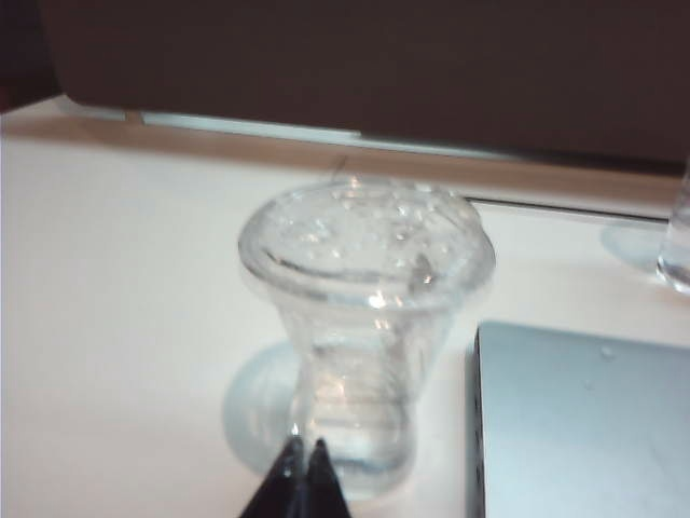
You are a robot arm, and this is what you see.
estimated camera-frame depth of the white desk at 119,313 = 33cm.
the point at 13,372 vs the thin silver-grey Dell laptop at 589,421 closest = The thin silver-grey Dell laptop at 589,421.
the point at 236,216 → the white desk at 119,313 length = 16cm.
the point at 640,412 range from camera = 24cm.
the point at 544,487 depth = 21cm.
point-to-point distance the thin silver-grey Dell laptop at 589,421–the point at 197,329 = 23cm.
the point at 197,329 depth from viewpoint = 32cm.
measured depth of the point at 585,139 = 57cm.
